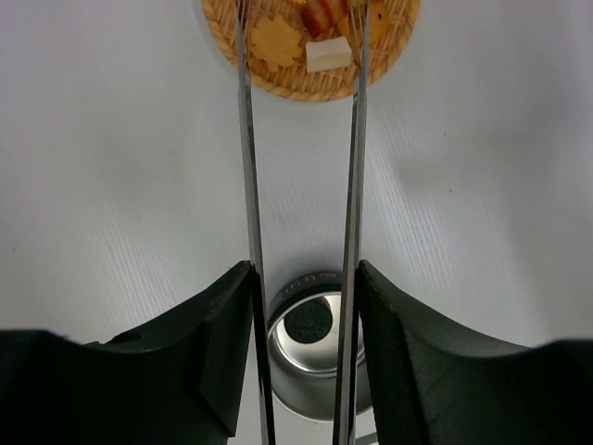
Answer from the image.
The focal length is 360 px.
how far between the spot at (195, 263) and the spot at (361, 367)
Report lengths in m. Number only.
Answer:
0.186
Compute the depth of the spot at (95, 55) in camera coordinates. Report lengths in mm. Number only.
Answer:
305
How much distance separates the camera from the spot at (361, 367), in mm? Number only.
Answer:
344
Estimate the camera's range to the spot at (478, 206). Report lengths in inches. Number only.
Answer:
13.8
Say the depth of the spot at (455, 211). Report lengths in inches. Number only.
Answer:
13.8
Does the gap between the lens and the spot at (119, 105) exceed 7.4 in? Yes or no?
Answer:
yes
